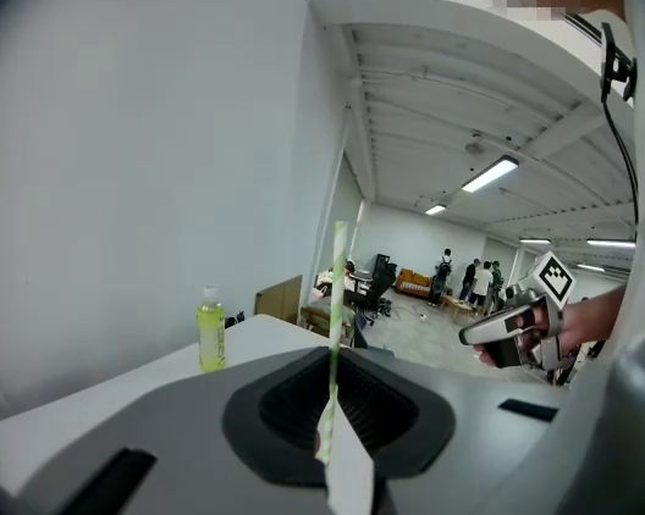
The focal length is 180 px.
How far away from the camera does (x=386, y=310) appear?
362.2cm

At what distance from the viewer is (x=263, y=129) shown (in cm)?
68.5

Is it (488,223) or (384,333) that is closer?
(384,333)

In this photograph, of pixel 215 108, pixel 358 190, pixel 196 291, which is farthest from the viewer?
pixel 358 190

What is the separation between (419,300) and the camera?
482.3cm

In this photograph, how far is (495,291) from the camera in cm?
419.4

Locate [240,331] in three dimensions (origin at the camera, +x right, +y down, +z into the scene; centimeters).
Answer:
(-28.2, 25.0, 57.5)

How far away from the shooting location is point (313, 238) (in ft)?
5.395

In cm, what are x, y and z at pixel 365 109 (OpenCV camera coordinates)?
(45.5, -163.3, 167.2)

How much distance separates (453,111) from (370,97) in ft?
2.763

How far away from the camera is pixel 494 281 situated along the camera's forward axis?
415.0 centimetres

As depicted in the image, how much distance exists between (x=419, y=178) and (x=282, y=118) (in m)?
3.346

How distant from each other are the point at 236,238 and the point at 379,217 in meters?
4.839

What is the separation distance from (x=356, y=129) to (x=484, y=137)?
1.481 m

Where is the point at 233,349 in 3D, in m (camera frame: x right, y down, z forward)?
(-0.263, 0.270, 0.481)

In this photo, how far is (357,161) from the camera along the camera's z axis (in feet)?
9.196

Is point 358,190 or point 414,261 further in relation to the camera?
point 414,261

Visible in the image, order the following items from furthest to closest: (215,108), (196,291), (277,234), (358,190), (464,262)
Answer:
(464,262), (358,190), (277,234), (196,291), (215,108)

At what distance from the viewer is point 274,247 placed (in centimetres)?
106.0

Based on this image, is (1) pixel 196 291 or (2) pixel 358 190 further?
(2) pixel 358 190

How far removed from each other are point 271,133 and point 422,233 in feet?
16.746

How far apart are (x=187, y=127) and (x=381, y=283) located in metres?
2.987

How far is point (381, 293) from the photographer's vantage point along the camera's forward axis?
2876 mm
